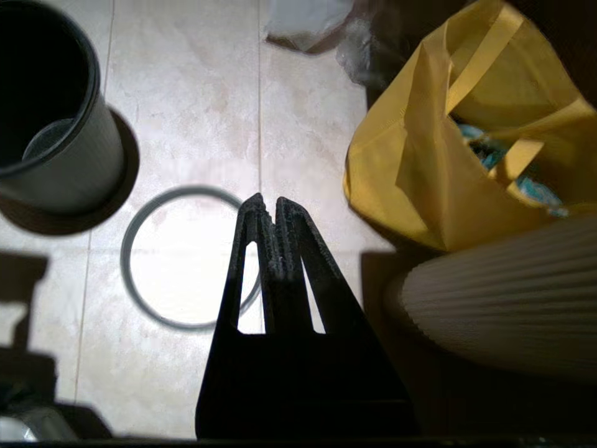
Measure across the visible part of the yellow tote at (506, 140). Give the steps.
True span: about 28.7 cm
Opposite edges: (403, 234), (571, 82)
Span in pixels = sqrt((571 - 403)^2 + (234 - 82)^2) = 227 px
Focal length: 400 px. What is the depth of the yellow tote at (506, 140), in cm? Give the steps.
Distance from the camera = focal length * true span / span in pixels = 400 * 28.7 / 227 = 50.6 cm
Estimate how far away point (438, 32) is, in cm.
45.4
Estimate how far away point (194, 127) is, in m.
0.769
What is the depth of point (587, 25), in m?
0.652
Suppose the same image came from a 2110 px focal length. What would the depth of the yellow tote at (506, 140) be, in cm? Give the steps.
Distance from the camera = focal length * true span / span in pixels = 2110 * 28.7 / 227 = 266.8 cm
